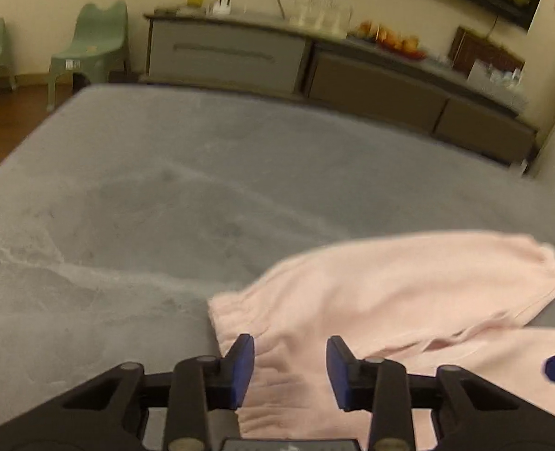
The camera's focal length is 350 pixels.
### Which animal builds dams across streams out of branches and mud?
Beavers build dams out of branches and mud.

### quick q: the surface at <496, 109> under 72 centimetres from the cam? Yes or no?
No

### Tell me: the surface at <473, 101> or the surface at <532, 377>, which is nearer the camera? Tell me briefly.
It's the surface at <532, 377>.

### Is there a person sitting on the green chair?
No, nobody is.

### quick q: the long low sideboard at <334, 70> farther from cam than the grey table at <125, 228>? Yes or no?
Yes

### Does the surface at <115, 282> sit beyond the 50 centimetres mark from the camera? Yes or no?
No

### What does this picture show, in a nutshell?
It shows a robot gripper close to a pale pink cloth on a grey table, with furniture blurred in the background.

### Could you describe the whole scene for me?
A pale pink cloth lies rumpled on a large grey table with faint lighter streaks, and dark gripper fingers reach in from the bottom edge. Behind the table, a long low cabinet stands against the wall with various items on top. A green chair is in the background at the upper left.

